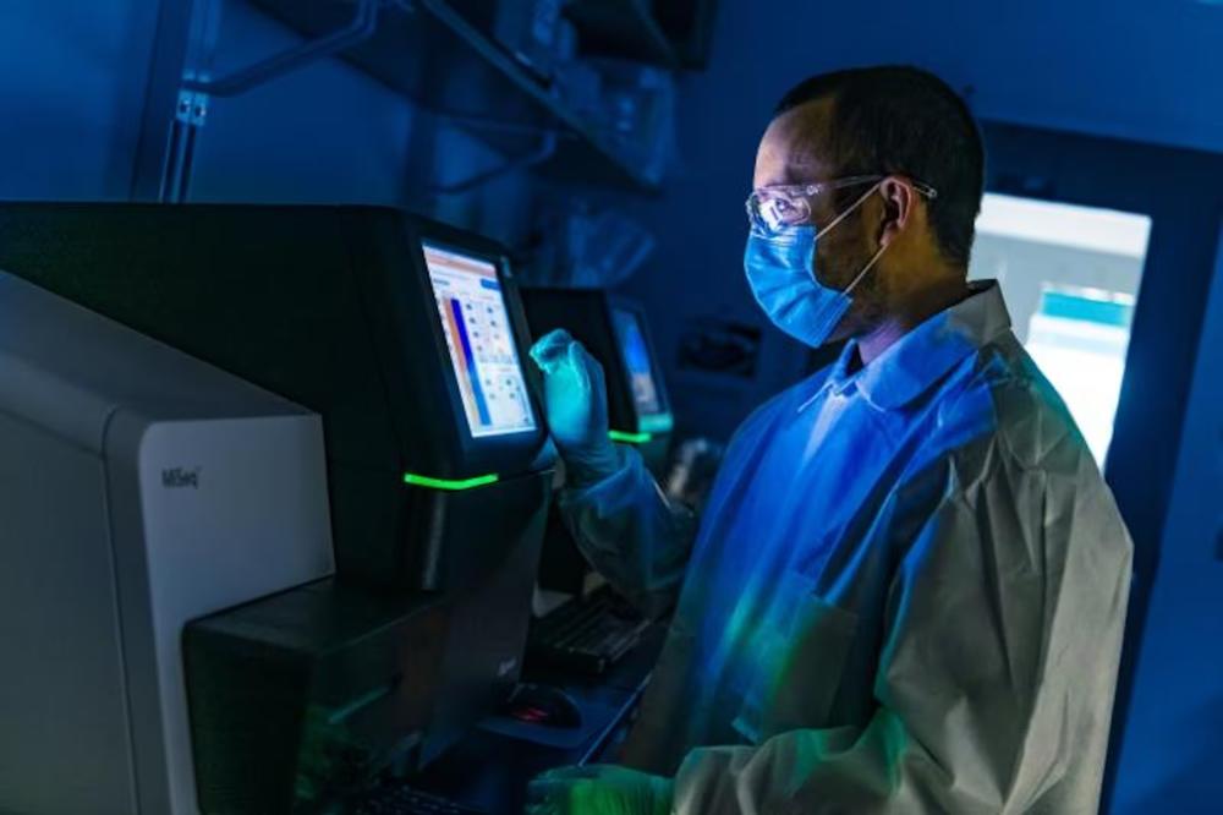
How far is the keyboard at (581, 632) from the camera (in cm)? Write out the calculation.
Opposite edges: (528, 669), (637, 612)
Physical size ≈ 17.9 cm
Apparent size = sqrt((637 - 528)^2 + (669 - 612)^2) = 123 px
Focal length ≈ 1120 px
Depth = focal length * physical size / apparent size = 1120 * 17.9 / 123 = 163.0 cm
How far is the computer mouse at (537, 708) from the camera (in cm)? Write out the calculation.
Opposite edges: (502, 708), (582, 721)
Physical size ≈ 9.3 cm
Apparent size = sqrt((582 - 502)^2 + (721 - 708)^2) = 81 px
Depth = focal length * physical size / apparent size = 1120 * 9.3 / 81 = 128.6 cm
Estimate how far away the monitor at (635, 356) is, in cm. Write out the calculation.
Opposite edges: (622, 310), (651, 416)
Physical size ≈ 22.3 cm
Apparent size = sqrt((651 - 622)^2 + (416 - 310)^2) = 110 px
Depth = focal length * physical size / apparent size = 1120 * 22.3 / 110 = 227.1 cm
